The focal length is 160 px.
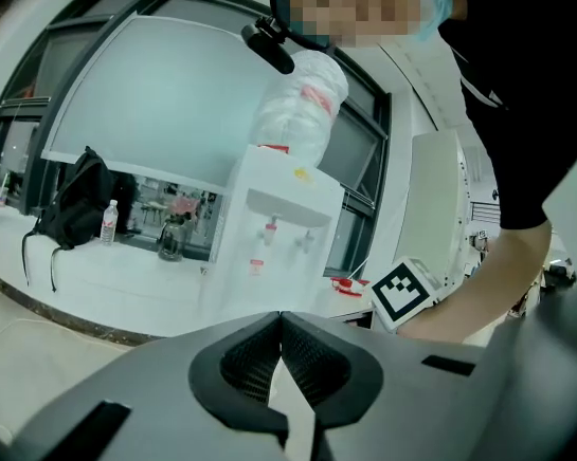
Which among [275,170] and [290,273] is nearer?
[275,170]

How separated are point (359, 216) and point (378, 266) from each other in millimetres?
595

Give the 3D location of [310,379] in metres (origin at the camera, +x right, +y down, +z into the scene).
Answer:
(0.014, 0.084, 0.070)

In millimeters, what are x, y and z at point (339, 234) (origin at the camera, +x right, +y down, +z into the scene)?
(545, 38, 1677)

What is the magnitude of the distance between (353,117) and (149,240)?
7.057 ft

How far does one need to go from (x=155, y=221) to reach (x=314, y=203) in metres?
1.128

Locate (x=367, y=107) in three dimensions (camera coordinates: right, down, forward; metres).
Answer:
(1.035, -1.588, 1.670)

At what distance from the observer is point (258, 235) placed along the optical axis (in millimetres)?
402

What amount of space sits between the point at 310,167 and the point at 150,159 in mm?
1041

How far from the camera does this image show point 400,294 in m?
0.168

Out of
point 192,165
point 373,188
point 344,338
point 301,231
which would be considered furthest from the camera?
point 373,188

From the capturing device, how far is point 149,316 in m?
0.424

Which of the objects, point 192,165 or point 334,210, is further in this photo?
point 192,165

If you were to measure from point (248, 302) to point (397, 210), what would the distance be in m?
1.641

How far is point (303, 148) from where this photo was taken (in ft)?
1.573

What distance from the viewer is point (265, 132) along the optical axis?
1.567ft

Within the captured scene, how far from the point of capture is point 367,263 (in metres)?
1.585

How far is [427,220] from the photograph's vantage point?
3.919 ft

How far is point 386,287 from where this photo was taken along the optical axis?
182mm

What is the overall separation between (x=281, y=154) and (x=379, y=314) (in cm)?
37.4

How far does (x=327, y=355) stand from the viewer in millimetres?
63

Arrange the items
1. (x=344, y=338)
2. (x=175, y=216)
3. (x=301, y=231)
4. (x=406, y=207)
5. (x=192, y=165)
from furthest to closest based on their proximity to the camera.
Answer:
1. (x=406, y=207)
2. (x=192, y=165)
3. (x=175, y=216)
4. (x=301, y=231)
5. (x=344, y=338)

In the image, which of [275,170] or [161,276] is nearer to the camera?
[275,170]
